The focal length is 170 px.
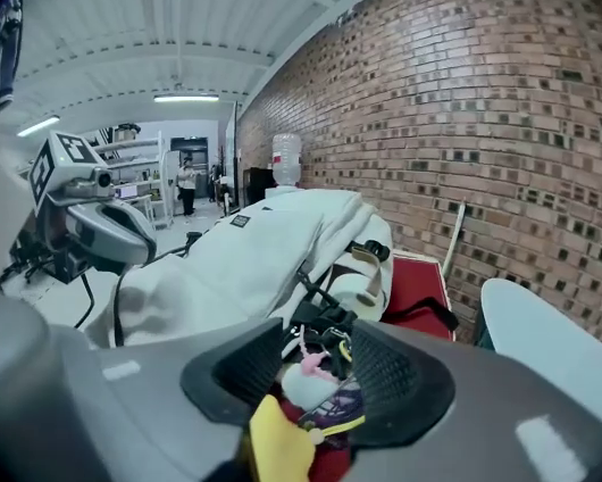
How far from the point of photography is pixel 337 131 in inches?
44.33

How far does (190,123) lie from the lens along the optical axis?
3.533 meters

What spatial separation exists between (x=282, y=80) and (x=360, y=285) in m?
2.590

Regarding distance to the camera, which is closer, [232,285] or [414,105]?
[232,285]

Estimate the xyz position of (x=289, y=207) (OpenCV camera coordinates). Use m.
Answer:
(-0.023, -0.063, 0.322)

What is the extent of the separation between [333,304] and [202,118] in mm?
5207

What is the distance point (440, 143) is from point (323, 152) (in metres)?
0.910

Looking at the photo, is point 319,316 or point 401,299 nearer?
point 319,316

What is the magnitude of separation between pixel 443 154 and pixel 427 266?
650 millimetres

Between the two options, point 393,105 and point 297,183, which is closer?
point 393,105

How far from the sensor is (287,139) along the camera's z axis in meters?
1.288

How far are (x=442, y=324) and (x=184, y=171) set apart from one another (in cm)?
531.7

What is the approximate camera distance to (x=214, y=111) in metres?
3.351

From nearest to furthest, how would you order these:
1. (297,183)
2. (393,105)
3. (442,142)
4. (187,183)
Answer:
(442,142) < (393,105) < (297,183) < (187,183)

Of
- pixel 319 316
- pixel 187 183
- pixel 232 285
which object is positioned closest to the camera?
pixel 319 316

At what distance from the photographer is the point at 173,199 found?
399.7 centimetres

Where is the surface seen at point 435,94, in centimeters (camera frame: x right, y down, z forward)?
(63.0, -70.1, 51.9)

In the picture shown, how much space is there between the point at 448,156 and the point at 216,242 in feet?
3.101

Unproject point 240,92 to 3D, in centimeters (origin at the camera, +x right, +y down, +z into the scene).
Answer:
(-140.1, -323.3, 298.2)

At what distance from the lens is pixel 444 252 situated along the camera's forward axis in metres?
0.677

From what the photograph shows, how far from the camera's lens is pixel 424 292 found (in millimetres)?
250

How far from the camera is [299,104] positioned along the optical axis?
57.87 inches

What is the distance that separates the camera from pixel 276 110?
1914 mm
